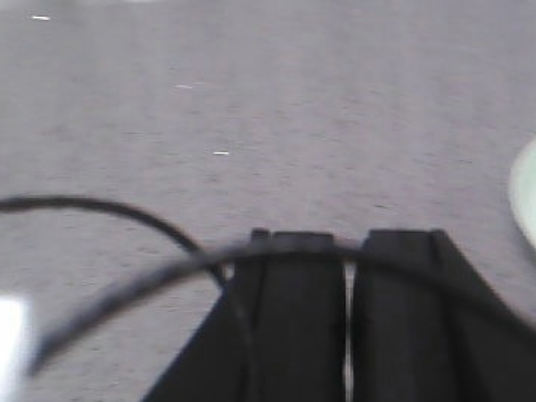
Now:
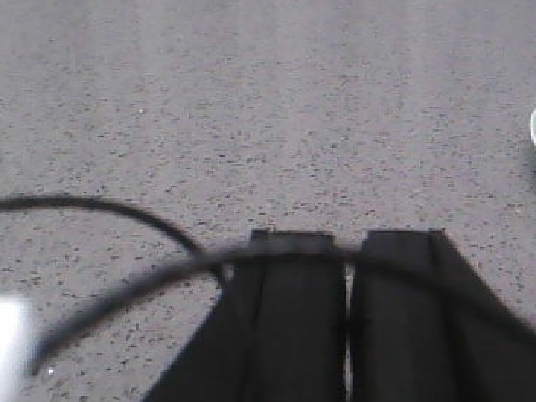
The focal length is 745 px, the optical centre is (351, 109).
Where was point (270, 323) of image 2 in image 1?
on the gripper
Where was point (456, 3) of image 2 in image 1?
[439, 2]
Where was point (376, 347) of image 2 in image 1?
on the gripper
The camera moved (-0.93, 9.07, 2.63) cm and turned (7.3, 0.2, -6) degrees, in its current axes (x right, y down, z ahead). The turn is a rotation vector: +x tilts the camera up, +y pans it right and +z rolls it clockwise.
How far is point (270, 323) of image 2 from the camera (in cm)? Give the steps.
In image 1: it moves with the camera, so can't triangulate
Depth ≈ 8.7 cm
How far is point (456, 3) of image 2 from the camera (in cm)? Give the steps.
In image 1: (439, 2)
Lens distortion: small
Corrected for the turn = (439, 2) rotated by (-7.3, -0.2, 6) degrees = (441, 107)
Shift in y = 107 - 3 = 104 px
Pixels from centre = 107 - 109 = -2 px
Depth = (focal length * move down - pixels from centre * move ahead) / shift = (745 * 9.07 - (-2) * 2.63) / 104 = (6757.15 - (-5.26)) / 104 = 6762.41 / 104 = 65.0 cm
